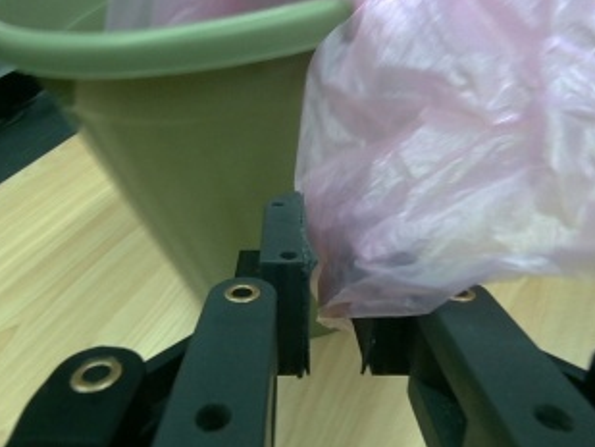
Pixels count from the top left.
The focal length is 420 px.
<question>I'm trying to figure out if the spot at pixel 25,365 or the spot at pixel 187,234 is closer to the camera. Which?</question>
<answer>the spot at pixel 187,234</answer>
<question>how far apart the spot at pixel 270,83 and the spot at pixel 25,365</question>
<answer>26.3 cm</answer>
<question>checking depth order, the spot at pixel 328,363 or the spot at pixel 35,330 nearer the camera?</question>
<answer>the spot at pixel 328,363</answer>
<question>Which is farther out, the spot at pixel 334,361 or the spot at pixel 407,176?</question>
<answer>the spot at pixel 334,361</answer>
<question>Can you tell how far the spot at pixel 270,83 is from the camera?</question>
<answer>12.3 cm</answer>
